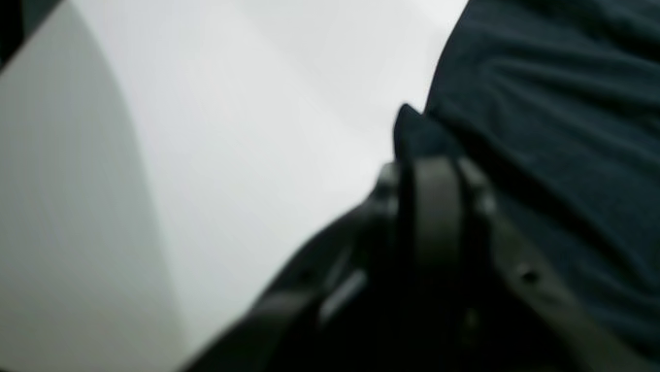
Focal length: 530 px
(1) Depth to pixel column 69, row 78, please. (Unit: millimeters) A rough figure will do.
Solution: about 328 mm
(2) quick check: pixel column 182, row 330 or pixel column 192, row 103 closer to cam?
Solution: pixel column 182, row 330
(3) What's the straight distance from pixel column 214, row 118 over to pixel column 323, row 208? (Unit: millimeters) A rough figure will do.
Solution: about 83 mm
(4) Say the depth of pixel column 214, row 118. (Unit: millimeters) A rough figure will do.
Solution: about 314 mm
(5) How far off is pixel column 415, row 110 from whoever took this picture? (Unit: millimeters) A rough figure will do.
Solution: about 316 mm
